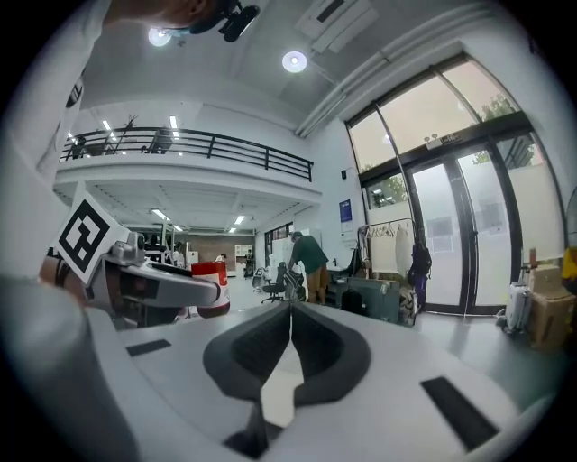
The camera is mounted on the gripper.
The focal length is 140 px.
What distance is pixel [357, 175] from the camera at?
1) 8.8 feet 2) 19.2 feet
1
Of the two, pixel [270, 170] and pixel [222, 170], which one is farther back?
1) pixel [222, 170] 2) pixel [270, 170]
2
Is pixel [279, 235] farther from the camera than pixel [224, 119], or is it the other way around?
1) pixel [279, 235] 2) pixel [224, 119]
1
what's the real distance pixel [270, 170] to pixel [357, 175]
1) 3.5 feet 2) 11.1 feet 3) 6.3 feet
3
From pixel [222, 170], how far is pixel [279, 235]?
1) 37.8 feet 2) 12.3 feet 3) 17.9 feet 4) 26.0 feet
2
